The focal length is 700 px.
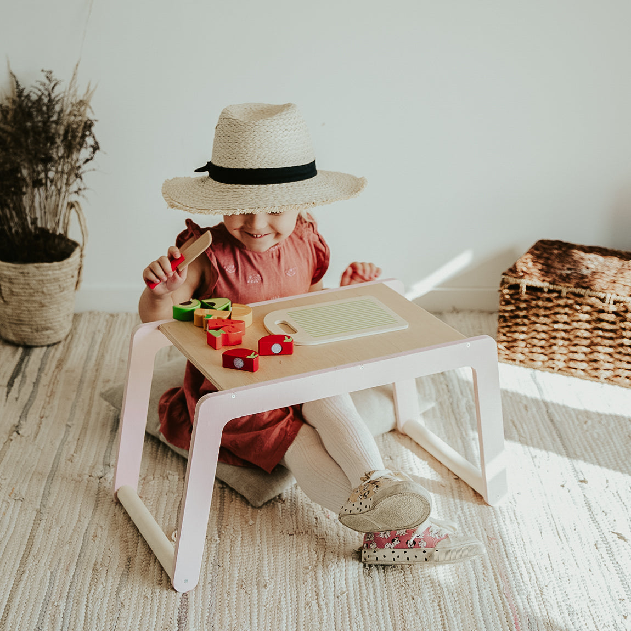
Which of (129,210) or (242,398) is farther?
(129,210)

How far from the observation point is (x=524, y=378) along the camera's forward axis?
1.75 meters

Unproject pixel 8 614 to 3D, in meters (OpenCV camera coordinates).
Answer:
(-0.45, 0.44, 1.03)

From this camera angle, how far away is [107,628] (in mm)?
1015

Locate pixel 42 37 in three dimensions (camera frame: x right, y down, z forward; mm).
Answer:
(-685, -698, 1754)

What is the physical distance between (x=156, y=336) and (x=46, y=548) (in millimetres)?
397

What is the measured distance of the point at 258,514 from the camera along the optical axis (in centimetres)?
126

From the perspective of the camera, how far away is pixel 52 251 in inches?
72.1

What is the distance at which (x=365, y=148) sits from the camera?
1919 millimetres

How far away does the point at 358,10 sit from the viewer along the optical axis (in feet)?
5.84

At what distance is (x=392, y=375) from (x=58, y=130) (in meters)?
1.18

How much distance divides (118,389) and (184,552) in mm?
611

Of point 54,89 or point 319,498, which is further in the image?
point 54,89

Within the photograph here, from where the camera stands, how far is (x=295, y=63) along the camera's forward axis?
182 centimetres

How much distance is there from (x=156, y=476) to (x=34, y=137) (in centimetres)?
89

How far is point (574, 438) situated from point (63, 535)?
40.9 inches

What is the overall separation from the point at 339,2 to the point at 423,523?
1.31m

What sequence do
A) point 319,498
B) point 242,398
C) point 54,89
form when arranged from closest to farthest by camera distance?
1. point 242,398
2. point 319,498
3. point 54,89

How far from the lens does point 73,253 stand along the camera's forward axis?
6.01 feet

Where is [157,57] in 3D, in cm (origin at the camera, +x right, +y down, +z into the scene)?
(-40, -66, 179)

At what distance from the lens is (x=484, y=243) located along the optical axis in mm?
2051

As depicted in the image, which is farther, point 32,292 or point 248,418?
point 32,292

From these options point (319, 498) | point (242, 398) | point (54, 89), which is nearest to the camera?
point (242, 398)
